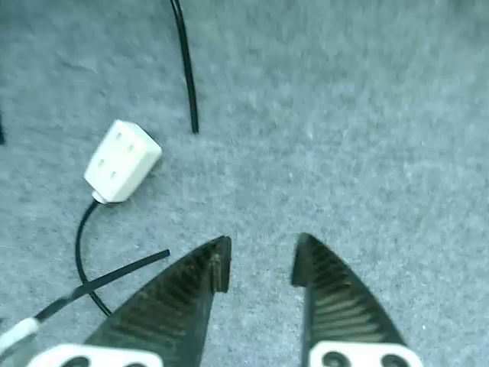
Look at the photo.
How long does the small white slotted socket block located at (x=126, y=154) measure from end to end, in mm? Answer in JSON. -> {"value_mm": 58}
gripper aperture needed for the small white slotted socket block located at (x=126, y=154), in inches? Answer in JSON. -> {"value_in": 1.3}
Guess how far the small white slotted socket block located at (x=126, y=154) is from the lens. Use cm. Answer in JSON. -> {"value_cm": 22.2}
